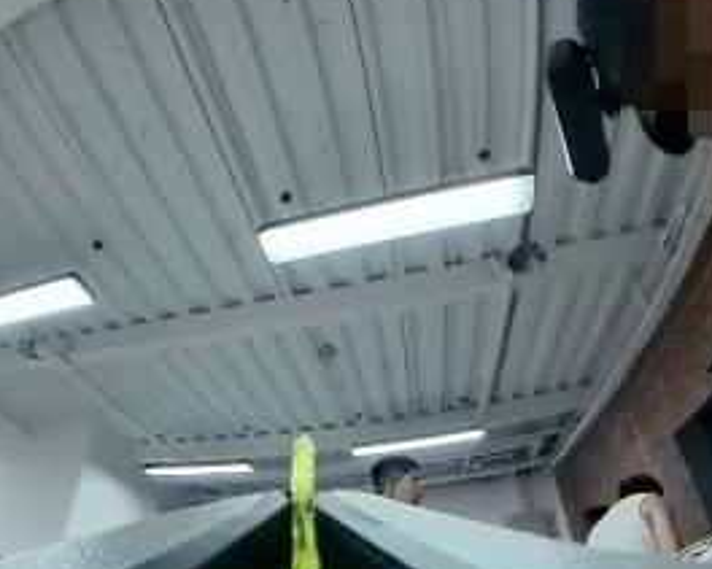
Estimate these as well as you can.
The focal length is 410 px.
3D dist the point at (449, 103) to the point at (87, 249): 216 centimeters.
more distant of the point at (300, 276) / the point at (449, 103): The point at (300, 276).
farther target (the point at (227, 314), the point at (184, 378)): The point at (184, 378).
